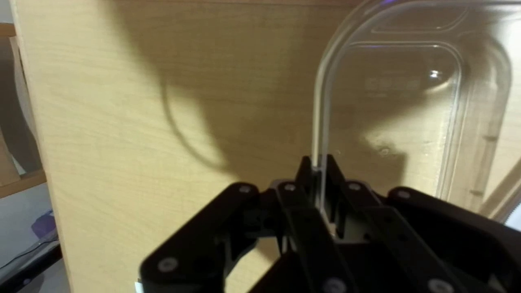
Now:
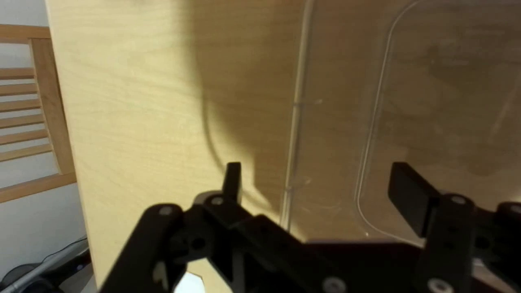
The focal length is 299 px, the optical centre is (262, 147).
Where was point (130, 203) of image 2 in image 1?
[120, 230]
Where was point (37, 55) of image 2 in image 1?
out of view
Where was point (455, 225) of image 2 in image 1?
on the gripper
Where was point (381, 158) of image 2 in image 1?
hidden
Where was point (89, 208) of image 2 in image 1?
[68, 234]
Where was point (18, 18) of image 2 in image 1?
out of view
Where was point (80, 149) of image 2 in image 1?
[58, 178]
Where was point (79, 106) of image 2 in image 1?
[59, 137]
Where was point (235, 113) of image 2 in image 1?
[238, 159]
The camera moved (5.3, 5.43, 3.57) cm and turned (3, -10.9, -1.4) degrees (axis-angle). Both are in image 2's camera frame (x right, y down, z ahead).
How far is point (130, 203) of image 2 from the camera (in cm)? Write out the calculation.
Same point in image 1: (120, 230)
Lens distortion: small
Corrected for the turn = (120, 230) rotated by (-3, 10.9, 1.4) degrees = (181, 238)
Disparity in x = 181 - 130 = 51 px
Pixels from centre = 181 - 262 = -81 px
Depth = (focal length × move right - pixels from centre × move ahead) / disparity = (299 × 5.3 - (-81) × 3.57) / 51 = (1584.7 - (-289.17)) / 51 = 1873.87 / 51 = 36.7 cm
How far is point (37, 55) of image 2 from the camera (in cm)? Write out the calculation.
Same point in image 1: out of view, so can't triangulate
Estimated depth ≈ 85.3 cm
